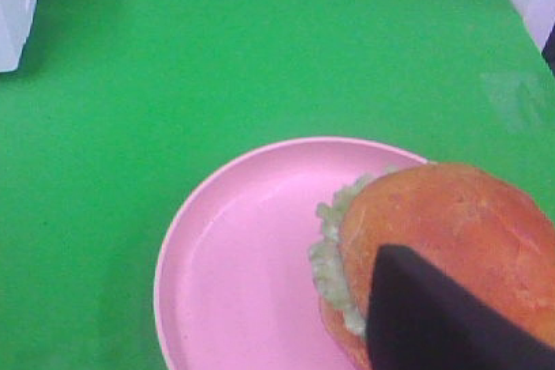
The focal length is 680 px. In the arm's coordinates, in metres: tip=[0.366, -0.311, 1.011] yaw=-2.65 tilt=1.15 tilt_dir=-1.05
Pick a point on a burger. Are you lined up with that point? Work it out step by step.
Burger: at (446, 249)
Spot straight below the gripper: below the picture
Offset right in the picture: about 0.110 m
Offset up in the picture: about 0.099 m
Picture right, in the arm's axes = (cos(yaw), sin(yaw)) = (cos(-2.65), sin(-2.65)) = (-0.882, -0.472)
Picture up, in the arm's axes = (-sin(yaw), cos(yaw)) = (0.472, -0.882)
Move = offset right * picture right + offset up * picture up = 0.110 * (-0.882, -0.472) + 0.099 * (0.472, -0.882) = (-0.050, -0.139) m
Goal = tip + move = (0.366, -0.311) + (-0.050, -0.139) = (0.316, -0.450) m
Distance to move = sqrt((-0.050)^2 + (-0.139)^2) = 0.148 m
Lined up (within 0.02 m)? 0.148 >= 0.02, so no
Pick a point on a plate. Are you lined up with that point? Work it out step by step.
Plate: at (236, 284)
Spot straight below the gripper: below the picture
Offset right in the picture: about 0.025 m
Offset up in the picture: about 0.143 m
Picture right, in the arm's axes = (cos(yaw), sin(yaw)) = (cos(-2.65), sin(-2.65)) = (-0.882, -0.472)
Picture up, in the arm's axes = (-sin(yaw), cos(yaw)) = (0.472, -0.882)
Move = offset right * picture right + offset up * picture up = 0.025 * (-0.882, -0.472) + 0.143 * (0.472, -0.882) = (0.045, -0.138) m
Goal = tip + move = (0.366, -0.311) + (0.045, -0.138) = (0.411, -0.449) m
Distance to move = sqrt(0.045^2 + (-0.138)^2) = 0.145 m
Lined up (within 0.02 m)? 0.145 >= 0.02, so no
